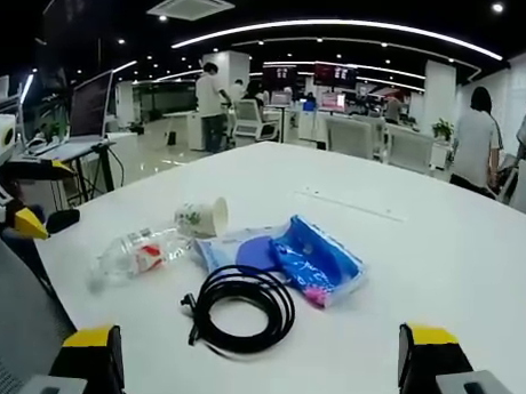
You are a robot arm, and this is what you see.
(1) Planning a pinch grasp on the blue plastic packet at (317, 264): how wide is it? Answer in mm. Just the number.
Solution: 86
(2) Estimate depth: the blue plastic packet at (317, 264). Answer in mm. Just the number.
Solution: 331
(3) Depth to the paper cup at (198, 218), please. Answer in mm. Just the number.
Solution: 405
